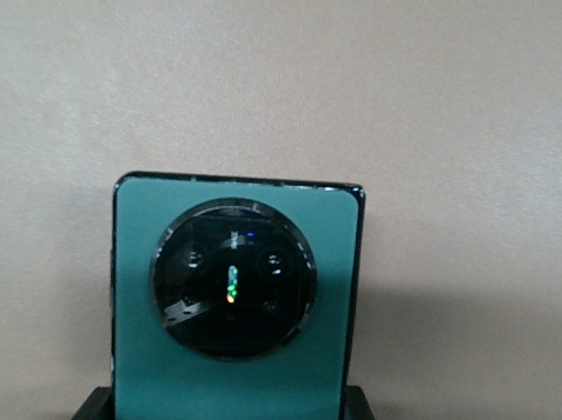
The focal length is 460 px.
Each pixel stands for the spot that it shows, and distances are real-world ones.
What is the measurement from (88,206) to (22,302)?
0.041 meters

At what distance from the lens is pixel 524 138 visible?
17.8 cm

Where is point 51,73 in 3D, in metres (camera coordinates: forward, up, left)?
(0.156, 0.047, 0.080)

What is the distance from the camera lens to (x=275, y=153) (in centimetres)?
16.6

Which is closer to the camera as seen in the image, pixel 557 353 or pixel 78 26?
pixel 78 26

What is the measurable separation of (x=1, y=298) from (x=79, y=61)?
8.7 centimetres

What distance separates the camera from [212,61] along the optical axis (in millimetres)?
163

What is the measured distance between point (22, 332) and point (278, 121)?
0.385 feet

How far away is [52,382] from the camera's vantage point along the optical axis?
15.4cm

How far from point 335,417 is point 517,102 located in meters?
0.133

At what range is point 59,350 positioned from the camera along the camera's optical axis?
15.5 cm

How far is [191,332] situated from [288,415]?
0.038 meters

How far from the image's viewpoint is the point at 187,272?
123 millimetres

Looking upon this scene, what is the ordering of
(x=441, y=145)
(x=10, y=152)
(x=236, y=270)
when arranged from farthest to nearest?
(x=441, y=145), (x=10, y=152), (x=236, y=270)

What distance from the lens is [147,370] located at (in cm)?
12.8

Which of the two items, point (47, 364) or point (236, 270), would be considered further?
point (47, 364)

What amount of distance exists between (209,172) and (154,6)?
0.200ft

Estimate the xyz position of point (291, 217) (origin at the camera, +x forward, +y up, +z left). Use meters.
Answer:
(0.127, -0.002, -0.003)

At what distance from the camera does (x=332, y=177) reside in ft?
0.552

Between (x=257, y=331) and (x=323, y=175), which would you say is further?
(x=323, y=175)

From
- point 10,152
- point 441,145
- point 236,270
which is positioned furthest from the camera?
point 441,145

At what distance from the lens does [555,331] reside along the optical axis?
0.586 ft

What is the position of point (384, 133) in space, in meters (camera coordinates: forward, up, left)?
(0.171, 0.028, -0.038)
